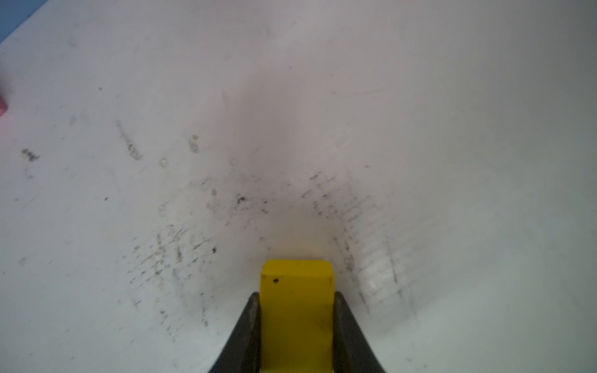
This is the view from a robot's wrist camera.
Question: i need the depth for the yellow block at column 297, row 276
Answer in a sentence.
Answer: The camera sees the yellow block at column 297, row 276 at a depth of 84 millimeters.

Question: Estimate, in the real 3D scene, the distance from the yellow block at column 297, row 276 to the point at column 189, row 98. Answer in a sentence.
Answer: The real-world distance between the yellow block at column 297, row 276 and the point at column 189, row 98 is approximately 90 millimeters.

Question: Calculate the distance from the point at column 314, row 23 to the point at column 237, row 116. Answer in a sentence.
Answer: The distance of the point at column 314, row 23 from the point at column 237, row 116 is about 53 millimeters.

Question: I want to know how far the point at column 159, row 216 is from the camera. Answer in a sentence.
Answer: The estimated depth of the point at column 159, row 216 from the camera is 103 millimeters.

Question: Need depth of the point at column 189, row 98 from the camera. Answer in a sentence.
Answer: The point at column 189, row 98 appears at a camera distance of 100 millimeters.

